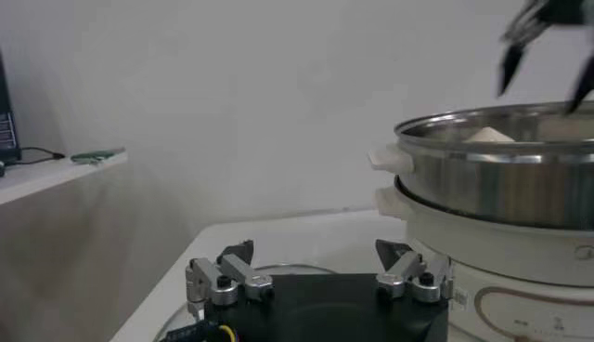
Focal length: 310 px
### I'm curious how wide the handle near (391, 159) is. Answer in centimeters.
4.4 centimeters

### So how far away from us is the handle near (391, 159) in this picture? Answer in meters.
0.353 meters

